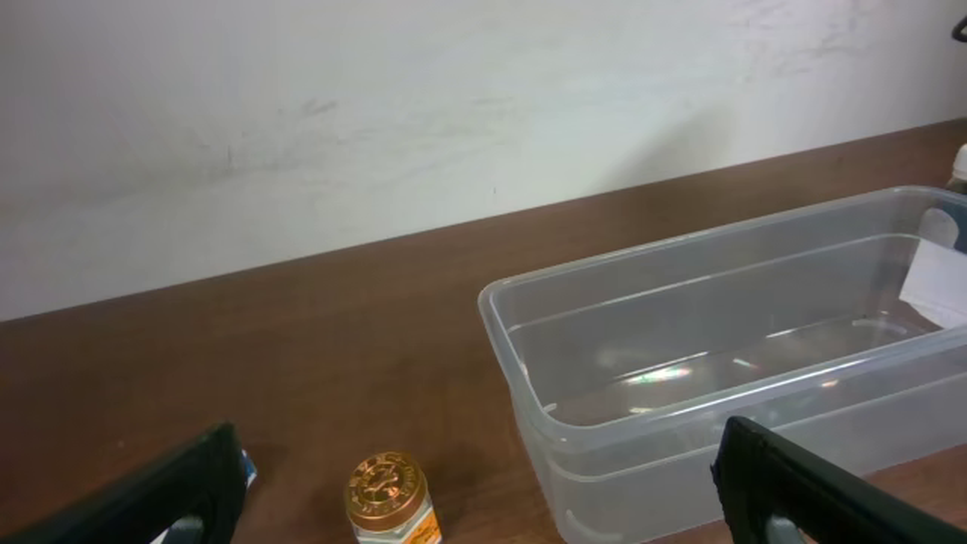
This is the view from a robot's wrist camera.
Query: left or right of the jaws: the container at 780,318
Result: right
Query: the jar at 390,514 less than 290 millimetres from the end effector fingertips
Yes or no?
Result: yes
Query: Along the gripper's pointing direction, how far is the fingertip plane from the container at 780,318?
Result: approximately 236 millimetres
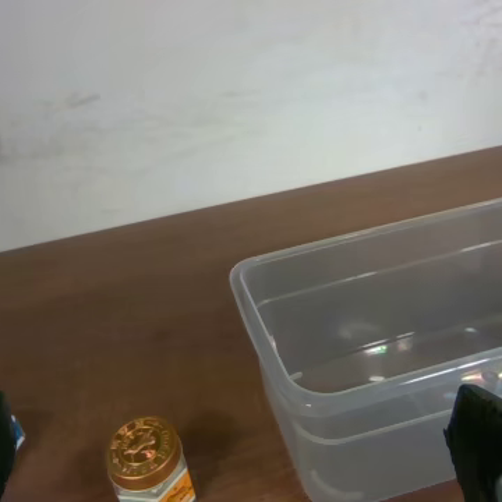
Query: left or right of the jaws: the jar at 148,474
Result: left
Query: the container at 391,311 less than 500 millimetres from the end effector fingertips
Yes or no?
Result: yes
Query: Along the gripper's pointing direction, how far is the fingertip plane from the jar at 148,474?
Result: approximately 83 millimetres
